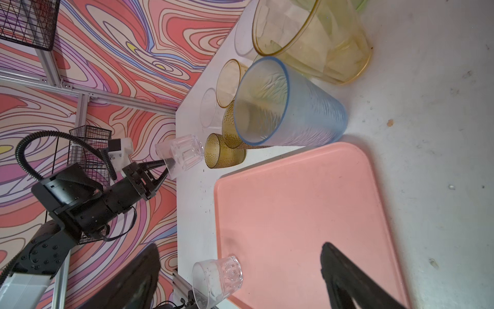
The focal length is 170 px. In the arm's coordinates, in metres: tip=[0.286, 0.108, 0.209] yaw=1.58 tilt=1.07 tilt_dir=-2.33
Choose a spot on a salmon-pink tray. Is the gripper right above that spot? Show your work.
Salmon-pink tray: pixel (302, 201)
Spot straight below the gripper: (366, 220)
Offset right in the picture ≈ -0.087 m
Offset up in the picture ≈ 0.017 m
Picture right, in the arm's axes = (cos(yaw), sin(yaw)) = (cos(1.58), sin(1.58)) = (-0.009, 1.000)
Picture up, in the arm's axes = (-sin(yaw), cos(yaw)) = (-1.000, -0.009)
Move = offset right · picture right + offset up · picture up = -0.087 · (-0.009, 1.000) + 0.017 · (-1.000, -0.009) = (-0.016, -0.087) m
Goal = tip + move = (0.286, 0.108) + (-0.016, -0.087) = (0.270, 0.021) m
Distance to move = √((-0.016)² + (-0.087)²) = 0.088 m
Lined up (within 0.02 m)? 0.088 ≥ 0.02, so no
